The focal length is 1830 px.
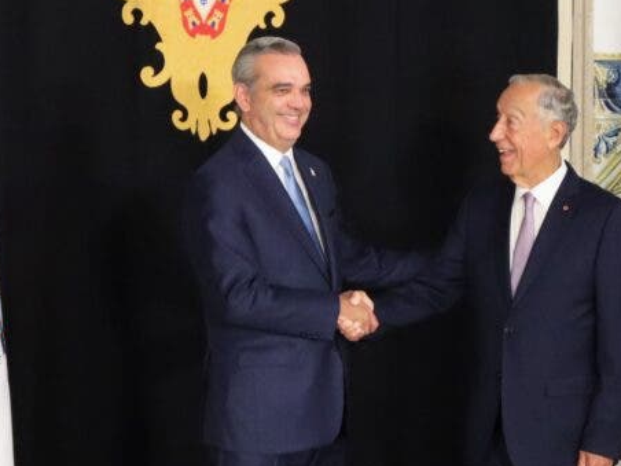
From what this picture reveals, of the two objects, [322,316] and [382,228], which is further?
[382,228]

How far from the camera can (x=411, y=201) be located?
552 centimetres

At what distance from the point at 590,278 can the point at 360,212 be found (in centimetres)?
101

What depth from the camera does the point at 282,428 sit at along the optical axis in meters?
4.55

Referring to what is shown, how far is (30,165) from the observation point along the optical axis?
5210 mm

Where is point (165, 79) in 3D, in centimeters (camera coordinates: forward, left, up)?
(531, 42, 44)

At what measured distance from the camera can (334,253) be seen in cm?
478

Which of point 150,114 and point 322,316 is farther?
point 150,114

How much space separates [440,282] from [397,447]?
76cm

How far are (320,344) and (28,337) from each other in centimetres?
103

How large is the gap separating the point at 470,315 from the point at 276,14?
3.67ft

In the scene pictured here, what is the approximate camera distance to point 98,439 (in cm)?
529

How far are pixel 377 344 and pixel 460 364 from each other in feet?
0.89

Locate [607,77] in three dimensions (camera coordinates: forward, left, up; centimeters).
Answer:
(573, -93, 49)

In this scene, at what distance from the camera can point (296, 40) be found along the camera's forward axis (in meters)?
5.41

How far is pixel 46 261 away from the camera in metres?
5.23

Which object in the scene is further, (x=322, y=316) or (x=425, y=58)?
(x=425, y=58)

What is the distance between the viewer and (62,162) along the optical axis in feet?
17.2

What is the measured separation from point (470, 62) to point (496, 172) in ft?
1.79

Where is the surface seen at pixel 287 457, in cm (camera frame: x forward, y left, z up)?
(460, 6, -57)

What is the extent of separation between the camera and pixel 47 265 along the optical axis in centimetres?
523
